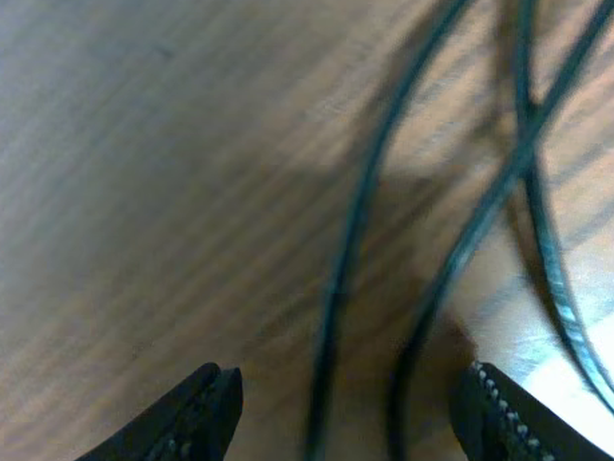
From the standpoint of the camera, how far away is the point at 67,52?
12.1cm

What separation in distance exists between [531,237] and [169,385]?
3.74 inches

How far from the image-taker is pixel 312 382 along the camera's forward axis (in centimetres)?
10.4

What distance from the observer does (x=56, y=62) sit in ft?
0.401

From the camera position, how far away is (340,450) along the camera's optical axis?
10.2 centimetres

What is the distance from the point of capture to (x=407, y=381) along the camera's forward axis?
9.8 cm

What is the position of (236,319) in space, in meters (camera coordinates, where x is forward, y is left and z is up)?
(0.109, 0.017, -0.022)

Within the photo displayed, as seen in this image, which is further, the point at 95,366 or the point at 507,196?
the point at 95,366

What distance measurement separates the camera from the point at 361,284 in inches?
3.97

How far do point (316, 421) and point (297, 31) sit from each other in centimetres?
9.3

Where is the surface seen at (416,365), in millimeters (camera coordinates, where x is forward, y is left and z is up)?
(97, -25, -31)

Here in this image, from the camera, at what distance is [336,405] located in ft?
0.336

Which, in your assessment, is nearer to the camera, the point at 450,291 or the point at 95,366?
the point at 450,291

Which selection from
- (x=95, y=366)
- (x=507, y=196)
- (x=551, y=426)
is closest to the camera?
(x=551, y=426)

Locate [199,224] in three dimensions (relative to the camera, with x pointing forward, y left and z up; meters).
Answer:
(0.112, 0.026, 0.001)

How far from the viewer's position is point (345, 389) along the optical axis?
0.102m

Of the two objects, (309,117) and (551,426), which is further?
(309,117)

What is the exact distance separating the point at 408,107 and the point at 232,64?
0.045 metres

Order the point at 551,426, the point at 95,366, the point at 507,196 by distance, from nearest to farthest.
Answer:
the point at 551,426, the point at 507,196, the point at 95,366

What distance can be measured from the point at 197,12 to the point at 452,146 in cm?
7.2

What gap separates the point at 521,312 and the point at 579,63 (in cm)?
5.6

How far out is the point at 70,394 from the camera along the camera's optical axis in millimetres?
121
